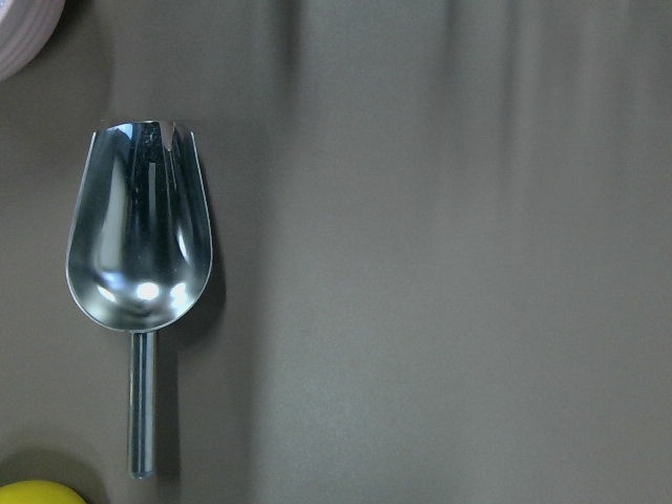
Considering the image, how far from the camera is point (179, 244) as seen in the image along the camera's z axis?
339 millimetres

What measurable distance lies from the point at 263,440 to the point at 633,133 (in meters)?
0.356

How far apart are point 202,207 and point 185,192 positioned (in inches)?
0.63

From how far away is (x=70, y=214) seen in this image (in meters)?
0.360

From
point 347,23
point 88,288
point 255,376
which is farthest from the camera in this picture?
point 255,376

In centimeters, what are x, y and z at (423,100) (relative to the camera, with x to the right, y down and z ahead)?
(6.2, -10.8, 35.0)

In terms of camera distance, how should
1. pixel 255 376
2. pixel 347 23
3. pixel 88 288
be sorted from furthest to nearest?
pixel 255 376 → pixel 347 23 → pixel 88 288

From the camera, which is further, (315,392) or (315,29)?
(315,392)

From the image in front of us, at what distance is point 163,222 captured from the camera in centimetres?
33.9

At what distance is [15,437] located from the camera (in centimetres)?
37.4

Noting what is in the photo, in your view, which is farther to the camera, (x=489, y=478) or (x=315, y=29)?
(x=489, y=478)

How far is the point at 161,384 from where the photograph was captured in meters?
0.370

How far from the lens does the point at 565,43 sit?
345 mm

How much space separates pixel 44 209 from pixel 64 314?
80 mm

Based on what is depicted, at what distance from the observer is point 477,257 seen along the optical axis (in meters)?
0.359

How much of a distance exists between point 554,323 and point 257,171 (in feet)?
0.813

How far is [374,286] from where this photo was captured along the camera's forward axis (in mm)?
362

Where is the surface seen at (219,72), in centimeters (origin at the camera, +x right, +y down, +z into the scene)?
(-8.5, -12.8, 35.0)

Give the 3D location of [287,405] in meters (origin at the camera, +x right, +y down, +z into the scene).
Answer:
(-0.038, 0.119, 0.370)

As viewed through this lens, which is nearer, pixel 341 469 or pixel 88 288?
pixel 88 288

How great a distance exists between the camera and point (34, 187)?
358 millimetres

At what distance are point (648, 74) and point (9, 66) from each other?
0.427m
